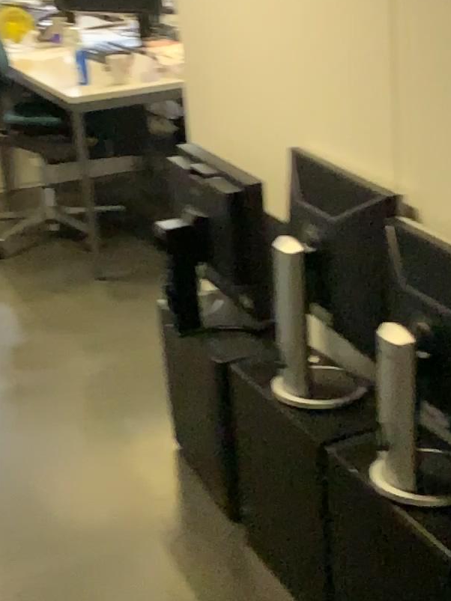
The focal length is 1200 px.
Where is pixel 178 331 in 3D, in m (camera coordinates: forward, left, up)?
(2.95, 0.11, -0.08)

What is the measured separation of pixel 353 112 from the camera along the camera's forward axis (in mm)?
2284

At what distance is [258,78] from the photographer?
2.65 m

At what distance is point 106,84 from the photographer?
16.1ft

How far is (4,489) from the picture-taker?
3173 mm

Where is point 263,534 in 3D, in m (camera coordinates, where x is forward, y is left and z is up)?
(2.63, -0.08, -0.51)

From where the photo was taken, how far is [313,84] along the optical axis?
7.90 feet

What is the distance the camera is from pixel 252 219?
260cm

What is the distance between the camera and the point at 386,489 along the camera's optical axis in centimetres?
210

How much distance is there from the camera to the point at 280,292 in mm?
2379

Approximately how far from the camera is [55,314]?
4.40 m
